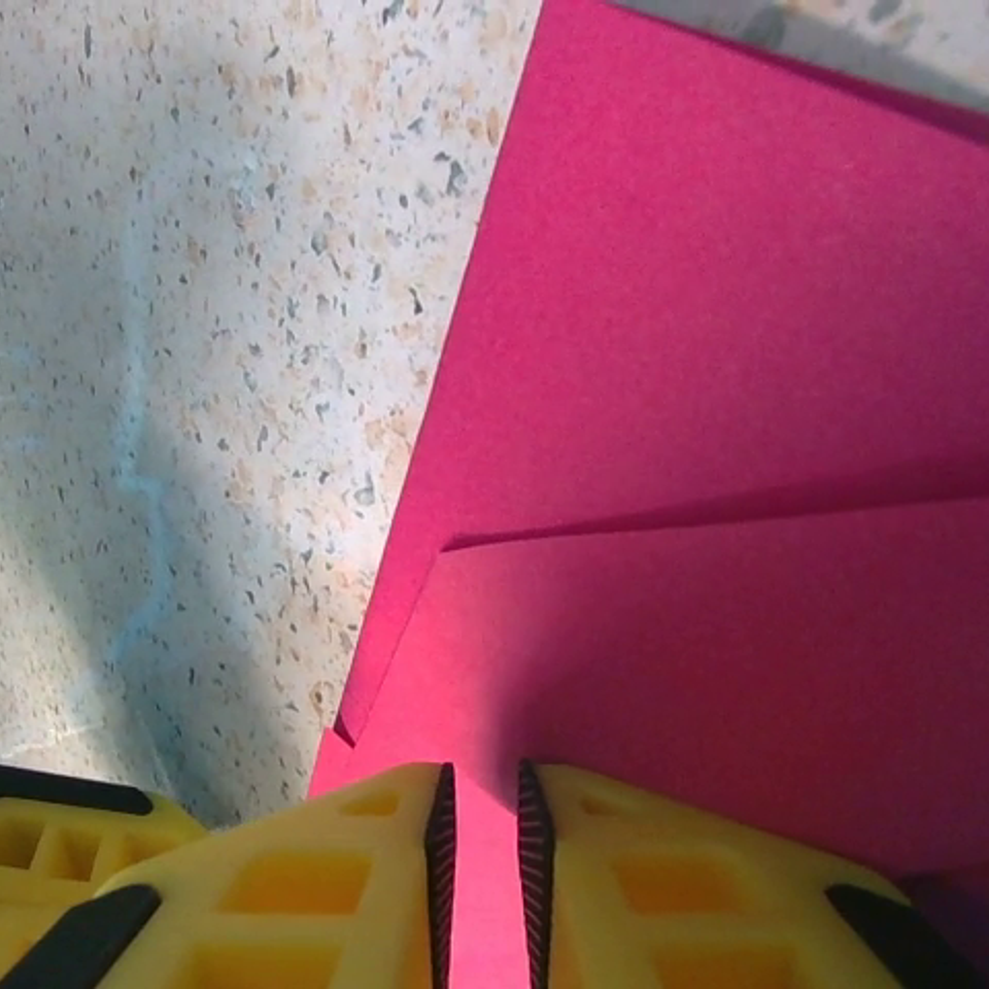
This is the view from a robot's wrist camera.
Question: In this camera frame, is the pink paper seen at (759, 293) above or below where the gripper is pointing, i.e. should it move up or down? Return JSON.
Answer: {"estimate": "up"}

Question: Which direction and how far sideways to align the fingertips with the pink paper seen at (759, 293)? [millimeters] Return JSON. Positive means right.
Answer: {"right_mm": 22}

